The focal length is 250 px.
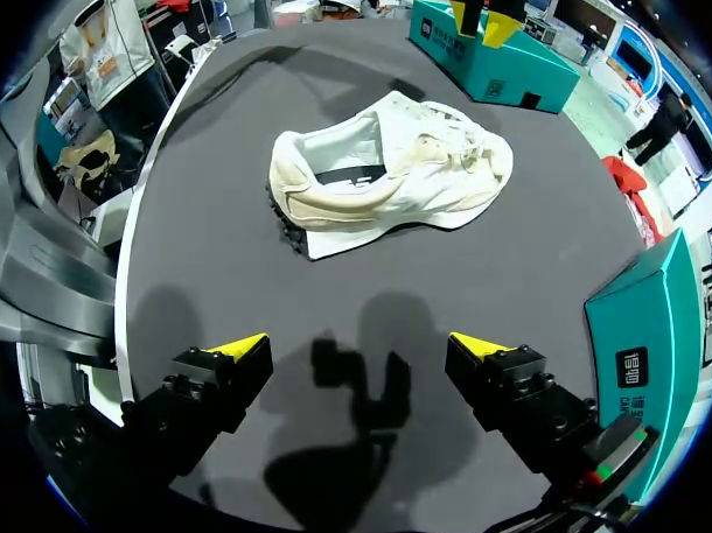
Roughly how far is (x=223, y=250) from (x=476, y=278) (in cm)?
28.4

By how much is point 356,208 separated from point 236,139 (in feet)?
0.89

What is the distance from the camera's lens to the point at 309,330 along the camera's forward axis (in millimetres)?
229

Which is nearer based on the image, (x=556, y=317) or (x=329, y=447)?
(x=329, y=447)

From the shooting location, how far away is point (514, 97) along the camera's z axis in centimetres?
33.5

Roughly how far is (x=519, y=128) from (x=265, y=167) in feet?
1.47

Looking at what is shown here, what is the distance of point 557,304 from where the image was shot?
0.23m

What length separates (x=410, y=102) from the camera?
18.8 centimetres

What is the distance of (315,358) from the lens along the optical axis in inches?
8.68

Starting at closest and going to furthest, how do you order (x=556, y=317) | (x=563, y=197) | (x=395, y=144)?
(x=395, y=144) → (x=556, y=317) → (x=563, y=197)

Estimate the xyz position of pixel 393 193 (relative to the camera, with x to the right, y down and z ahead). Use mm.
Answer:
(30, -57, 186)

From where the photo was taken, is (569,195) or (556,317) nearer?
(556,317)

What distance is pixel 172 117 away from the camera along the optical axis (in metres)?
0.36

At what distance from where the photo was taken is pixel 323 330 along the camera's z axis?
22.9 centimetres

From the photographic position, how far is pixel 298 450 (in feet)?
0.62

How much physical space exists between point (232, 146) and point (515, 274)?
425 millimetres

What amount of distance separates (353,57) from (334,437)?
65.9cm

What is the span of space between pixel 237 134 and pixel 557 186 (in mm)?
529

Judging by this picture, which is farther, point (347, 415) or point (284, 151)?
point (347, 415)

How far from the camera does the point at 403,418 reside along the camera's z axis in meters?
0.20

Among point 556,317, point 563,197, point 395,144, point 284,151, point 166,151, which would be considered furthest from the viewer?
point 166,151

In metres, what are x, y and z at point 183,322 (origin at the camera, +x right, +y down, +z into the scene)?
(-0.196, 0.067, 0.228)

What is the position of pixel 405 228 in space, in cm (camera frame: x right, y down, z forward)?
(5.4, -4.2, 26.4)
